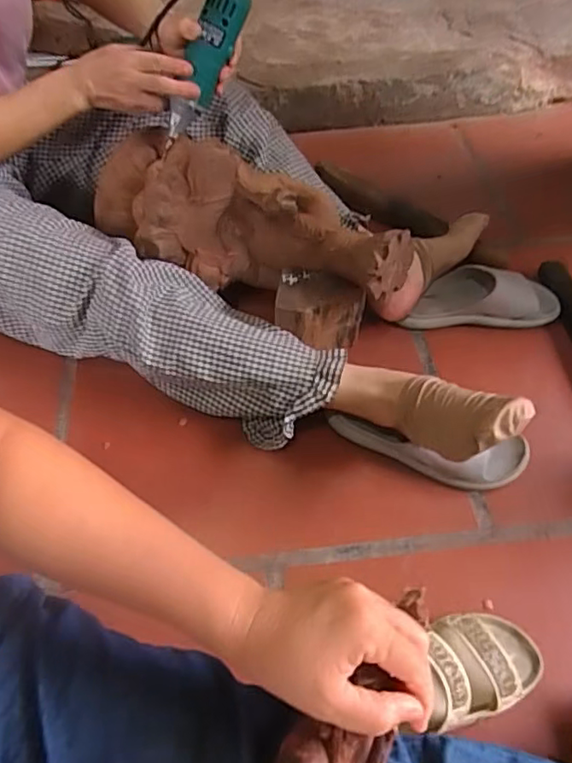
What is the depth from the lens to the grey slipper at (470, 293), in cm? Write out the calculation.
Edges: (401, 321), (558, 318)
Real size across the view ≈ 24.4 cm
Size in the image = √((558 − 401)² + (321 − 318)²) = 157 px
Focal length ≈ 560 px
Distance from the camera = focal length × real size / size in the image = 560 × 24.4 / 157 = 87.0 cm
